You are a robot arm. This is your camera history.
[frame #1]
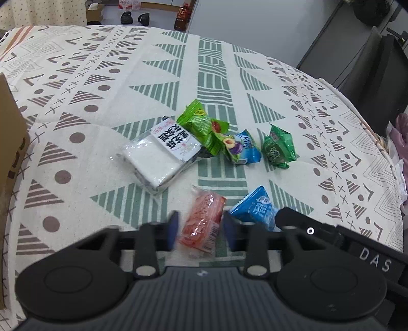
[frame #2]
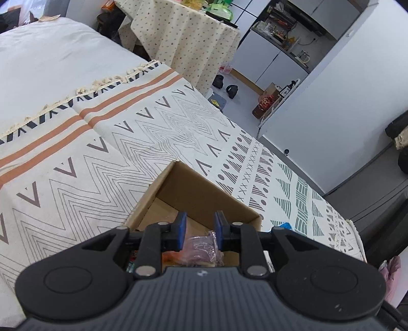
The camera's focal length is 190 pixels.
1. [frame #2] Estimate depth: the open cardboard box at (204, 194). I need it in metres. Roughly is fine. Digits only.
0.27
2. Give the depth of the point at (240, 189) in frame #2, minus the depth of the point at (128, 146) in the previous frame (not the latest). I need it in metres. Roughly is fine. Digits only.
0.27
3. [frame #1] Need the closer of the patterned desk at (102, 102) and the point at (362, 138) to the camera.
patterned desk at (102, 102)
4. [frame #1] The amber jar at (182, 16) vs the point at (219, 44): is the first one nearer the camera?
No.
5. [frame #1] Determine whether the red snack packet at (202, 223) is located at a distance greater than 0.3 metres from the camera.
No.
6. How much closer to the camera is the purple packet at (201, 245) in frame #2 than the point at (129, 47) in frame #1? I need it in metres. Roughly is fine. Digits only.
0.07
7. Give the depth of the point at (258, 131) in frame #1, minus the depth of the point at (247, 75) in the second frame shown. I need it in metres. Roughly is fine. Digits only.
-2.09
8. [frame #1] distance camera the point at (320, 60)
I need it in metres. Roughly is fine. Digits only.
1.02
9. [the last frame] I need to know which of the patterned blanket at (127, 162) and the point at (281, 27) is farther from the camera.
point at (281, 27)
